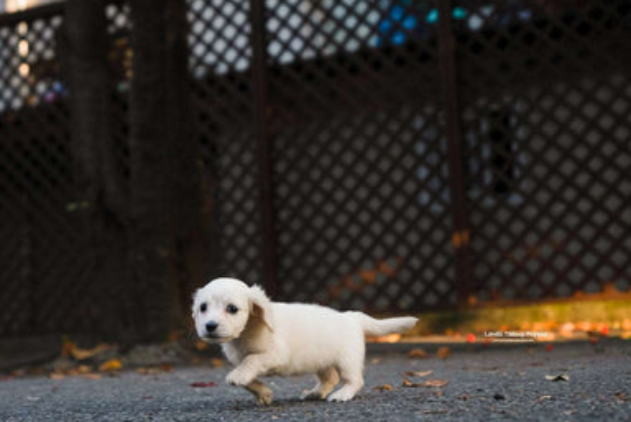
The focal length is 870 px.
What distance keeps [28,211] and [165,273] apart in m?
3.48

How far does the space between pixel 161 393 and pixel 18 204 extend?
5.28m

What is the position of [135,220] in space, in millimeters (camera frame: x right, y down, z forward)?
(-1218, 67, 5858)

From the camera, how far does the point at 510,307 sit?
622cm

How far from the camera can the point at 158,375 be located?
495cm

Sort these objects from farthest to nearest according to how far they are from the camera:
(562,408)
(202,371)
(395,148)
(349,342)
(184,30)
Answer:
(395,148) → (184,30) → (202,371) → (349,342) → (562,408)

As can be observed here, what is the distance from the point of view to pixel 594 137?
28.4 feet

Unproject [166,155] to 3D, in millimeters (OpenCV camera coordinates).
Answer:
(-1016, -381, 5925)

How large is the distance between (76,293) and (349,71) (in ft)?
10.4

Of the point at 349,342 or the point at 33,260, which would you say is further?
the point at 33,260

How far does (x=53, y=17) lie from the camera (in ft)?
25.9

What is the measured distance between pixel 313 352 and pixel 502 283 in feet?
12.7

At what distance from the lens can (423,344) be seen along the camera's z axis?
18.8ft

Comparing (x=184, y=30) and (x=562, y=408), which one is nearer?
(x=562, y=408)

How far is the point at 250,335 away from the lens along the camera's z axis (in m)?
2.81

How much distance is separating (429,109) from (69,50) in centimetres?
349

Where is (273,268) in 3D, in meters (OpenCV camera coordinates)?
(-0.33, 0.46, 6.84)

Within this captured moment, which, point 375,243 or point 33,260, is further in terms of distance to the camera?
point 33,260

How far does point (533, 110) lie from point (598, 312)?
5.21 feet

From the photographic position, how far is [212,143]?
25.3 feet

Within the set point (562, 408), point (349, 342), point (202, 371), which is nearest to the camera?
point (562, 408)

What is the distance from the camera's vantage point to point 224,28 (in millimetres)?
7373

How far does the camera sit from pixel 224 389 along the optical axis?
12.7 ft
